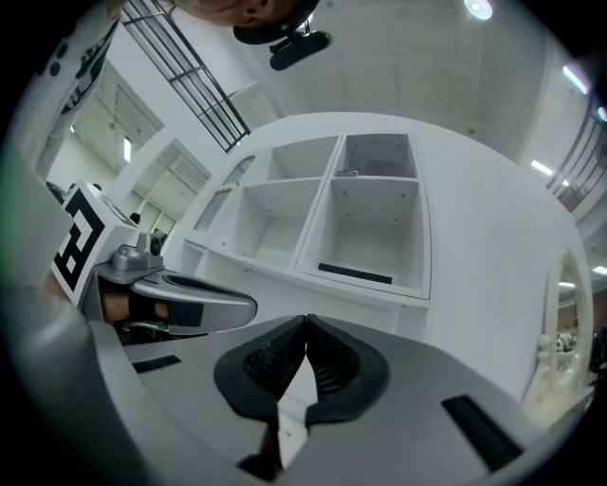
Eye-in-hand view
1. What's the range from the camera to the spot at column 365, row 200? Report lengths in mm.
That's 464 millimeters.
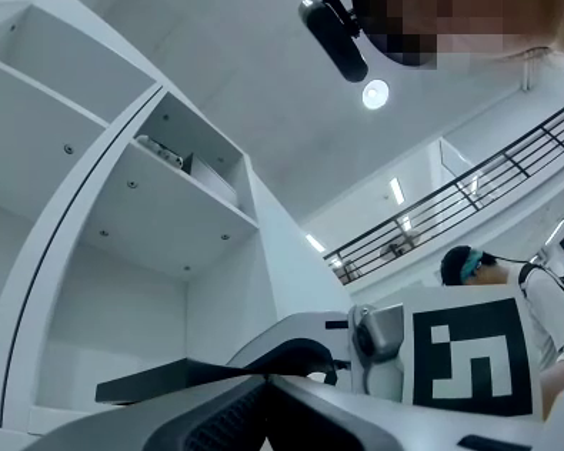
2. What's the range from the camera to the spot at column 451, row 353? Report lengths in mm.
That's 79 millimeters.
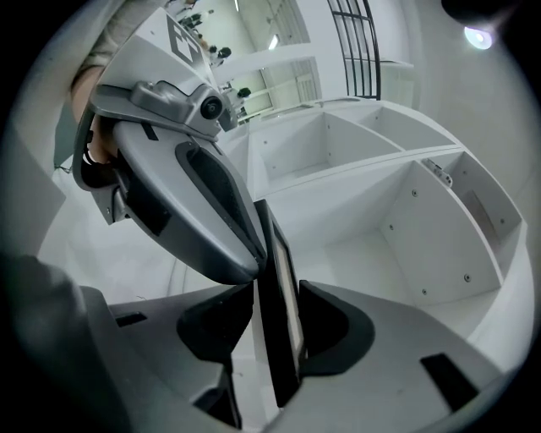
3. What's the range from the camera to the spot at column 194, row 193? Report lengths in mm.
That's 65 millimeters.
